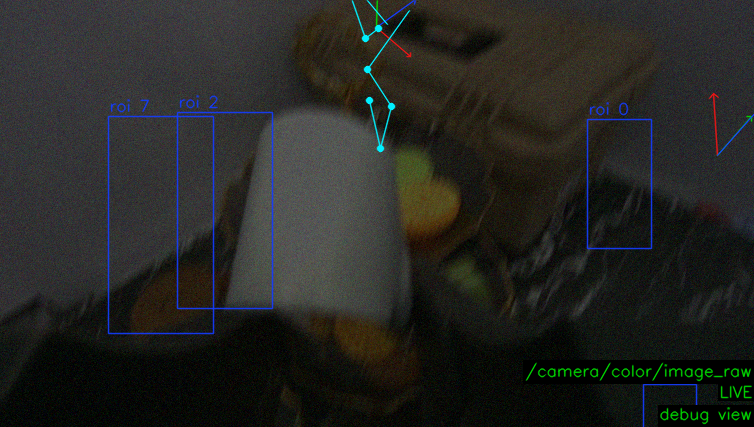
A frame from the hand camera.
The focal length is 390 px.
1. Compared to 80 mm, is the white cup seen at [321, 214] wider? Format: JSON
{"value": false}
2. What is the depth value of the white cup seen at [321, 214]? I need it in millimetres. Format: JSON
{"value_mm": 102}
